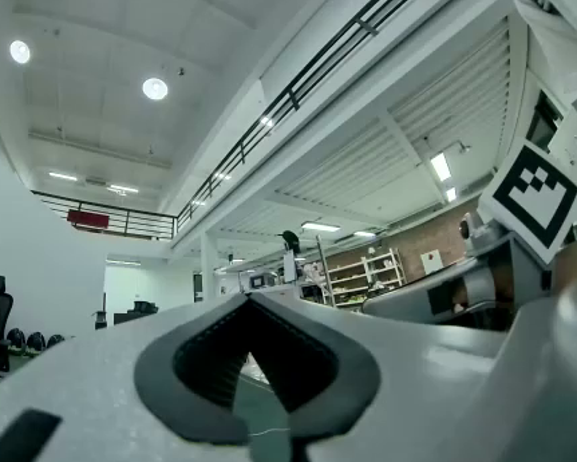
hey which is further back, the spot at pixel (268, 213) or the spot at pixel (161, 133)
(A) the spot at pixel (268, 213)
(B) the spot at pixel (161, 133)
=> (B) the spot at pixel (161, 133)
At what distance from the camera does the spot at pixel (99, 293) appear?
(A) 4.98 m
(B) 9.75 m
(C) 2.54 m
(D) 19.08 m
=> (C) 2.54 m
Judging from the image, how far is the spot at pixel (161, 133) from the spot at pixel (307, 42)?
(A) 4.51 m
(B) 3.11 m
=> (A) 4.51 m
Relative to the spot at pixel (115, 70), how far back does the spot at pixel (151, 129) sit?
(A) 0.86 m
(B) 1.79 m
(C) 3.73 m
=> (B) 1.79 m
closer to camera: the spot at pixel (134, 247) or the spot at pixel (307, 42)?
(A) the spot at pixel (134, 247)
(B) the spot at pixel (307, 42)
=> (B) the spot at pixel (307, 42)
